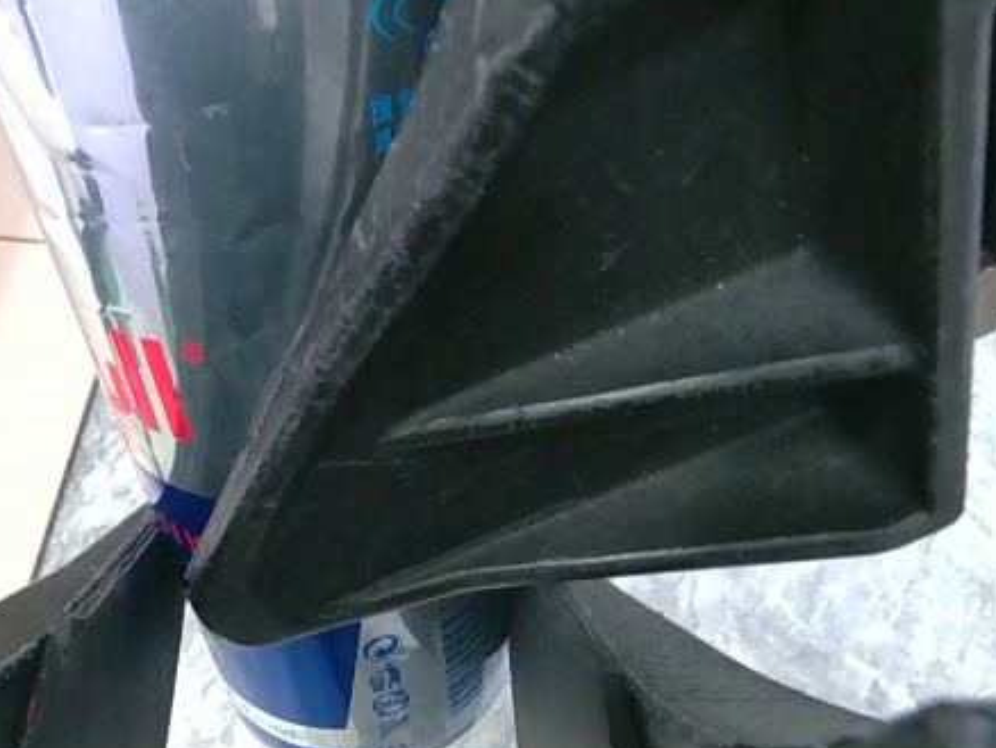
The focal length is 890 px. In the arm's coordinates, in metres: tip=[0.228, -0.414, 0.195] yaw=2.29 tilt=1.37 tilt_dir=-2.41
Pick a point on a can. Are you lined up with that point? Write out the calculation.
Can: at (201, 42)
Going straight down, the gripper lands at: (352, 527)
Gap right in the image ≈ -0.003 m
Gap up in the image ≈ 0.004 m
Image right, in the arm's axes = (cos(yaw), sin(yaw)) = (cos(2.29), sin(2.29)) = (-0.659, 0.752)
Image up, in the arm's axes = (-sin(yaw), cos(yaw)) = (-0.752, -0.659)
Move = gap right × image right + gap up × image up = -0.003 × (-0.659, 0.752) + 0.004 × (-0.752, -0.659) = (-0.001, -0.005) m
Target = tip + move = (0.228, -0.414) + (-0.001, -0.005) = (0.227, -0.419) m
Distance to move = √((-0.001)² + (-0.005)²) = 0.005 m
Lined up (within 0.02 m)? 0.005 < 0.02, so yes
